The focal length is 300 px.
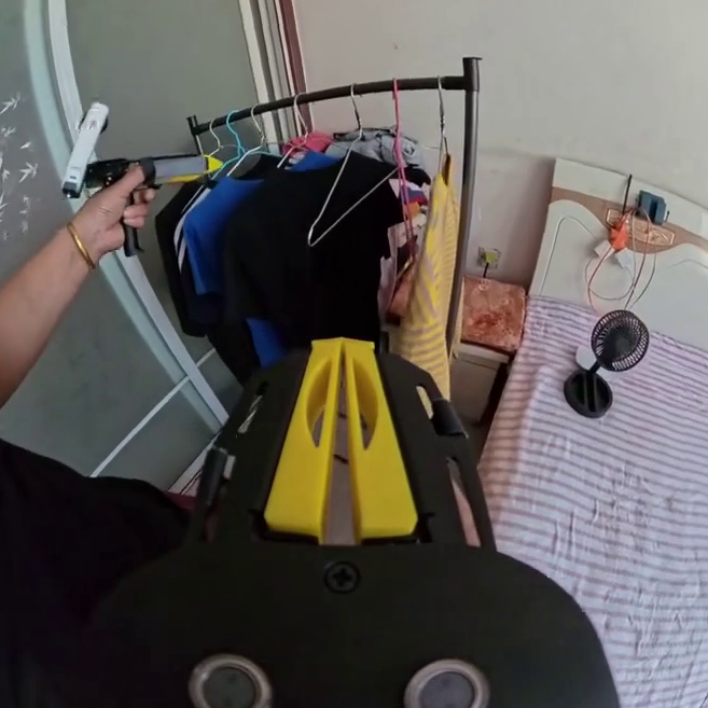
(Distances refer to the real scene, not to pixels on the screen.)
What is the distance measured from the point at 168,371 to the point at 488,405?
1.631m

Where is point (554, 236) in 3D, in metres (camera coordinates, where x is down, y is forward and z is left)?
(-0.554, 1.213, -0.966)

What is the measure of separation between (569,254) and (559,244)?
7.0cm

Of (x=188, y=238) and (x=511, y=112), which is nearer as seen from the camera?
(x=188, y=238)

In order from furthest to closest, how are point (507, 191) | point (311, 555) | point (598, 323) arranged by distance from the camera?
point (507, 191) → point (598, 323) → point (311, 555)

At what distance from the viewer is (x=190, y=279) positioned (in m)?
0.725

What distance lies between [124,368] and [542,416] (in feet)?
5.514

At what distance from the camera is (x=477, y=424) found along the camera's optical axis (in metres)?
1.613

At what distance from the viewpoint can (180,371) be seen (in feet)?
4.377

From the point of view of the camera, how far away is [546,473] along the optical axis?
0.862 meters

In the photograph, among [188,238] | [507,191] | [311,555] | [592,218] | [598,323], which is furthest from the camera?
[507,191]

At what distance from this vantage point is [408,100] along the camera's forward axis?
3.904 feet

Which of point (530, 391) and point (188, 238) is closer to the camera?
point (188, 238)

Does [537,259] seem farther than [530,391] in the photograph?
Yes

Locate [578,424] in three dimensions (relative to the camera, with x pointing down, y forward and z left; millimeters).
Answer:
(265, 949, -843)

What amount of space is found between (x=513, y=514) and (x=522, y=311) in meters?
0.959

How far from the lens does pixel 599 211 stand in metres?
1.015

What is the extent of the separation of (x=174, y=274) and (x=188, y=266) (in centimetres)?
6.1

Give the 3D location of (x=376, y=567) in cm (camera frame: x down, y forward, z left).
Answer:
(3.9, 4.7, -0.4)

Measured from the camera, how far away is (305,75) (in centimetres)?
131.3

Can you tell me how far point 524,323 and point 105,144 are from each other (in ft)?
6.028

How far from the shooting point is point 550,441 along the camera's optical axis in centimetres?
93.4

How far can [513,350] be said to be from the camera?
124.7 centimetres
